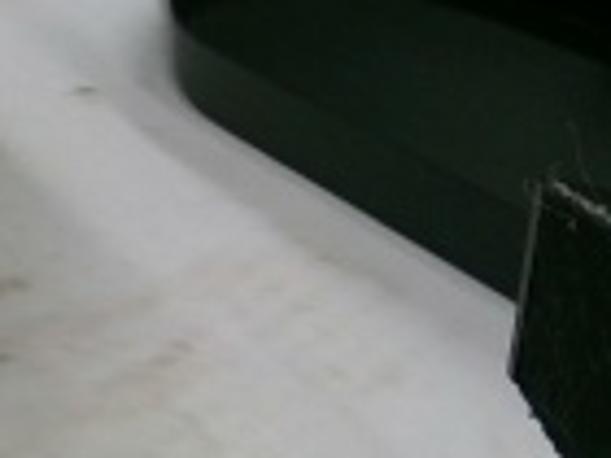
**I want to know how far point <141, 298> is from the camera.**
Point <141, 298> sits about 26.7 centimeters away.

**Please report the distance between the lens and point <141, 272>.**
27.6 centimeters.

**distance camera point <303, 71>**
Approximately 37.1 centimeters.

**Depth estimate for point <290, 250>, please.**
It's about 28.6 centimeters away.

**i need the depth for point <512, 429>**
Roughly 23.4 centimeters from the viewpoint.

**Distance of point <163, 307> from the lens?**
About 26.4 centimeters.

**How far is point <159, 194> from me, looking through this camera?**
Roughly 30.8 centimeters from the viewpoint.

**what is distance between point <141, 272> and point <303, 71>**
It comes to 12.8 centimeters.

